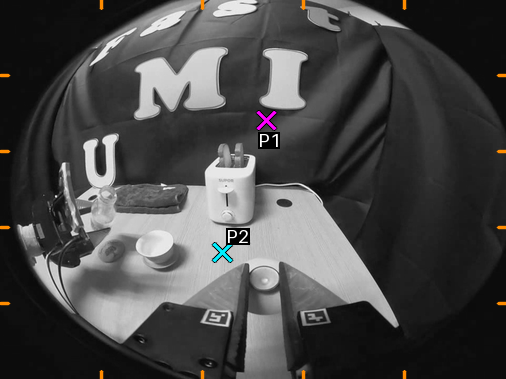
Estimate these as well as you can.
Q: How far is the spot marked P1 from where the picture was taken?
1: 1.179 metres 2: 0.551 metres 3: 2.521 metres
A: 2
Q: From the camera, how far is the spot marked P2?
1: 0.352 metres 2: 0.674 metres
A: 1
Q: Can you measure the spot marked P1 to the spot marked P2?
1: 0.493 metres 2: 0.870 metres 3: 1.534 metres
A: 1
